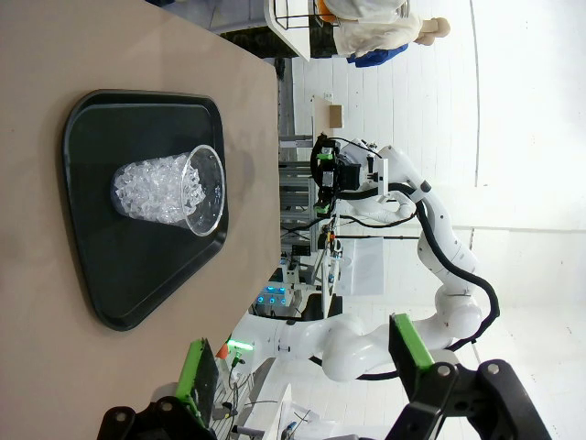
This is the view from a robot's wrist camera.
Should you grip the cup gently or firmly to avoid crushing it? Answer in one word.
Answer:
Gently
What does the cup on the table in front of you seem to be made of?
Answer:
It seems to be made of clear plastic.
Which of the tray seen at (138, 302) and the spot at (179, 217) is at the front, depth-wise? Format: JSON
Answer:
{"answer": "spot at (179, 217)"}
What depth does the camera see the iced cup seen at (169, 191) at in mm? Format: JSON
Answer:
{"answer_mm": 293}
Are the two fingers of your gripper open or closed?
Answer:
They are open, with a wide gap between them.
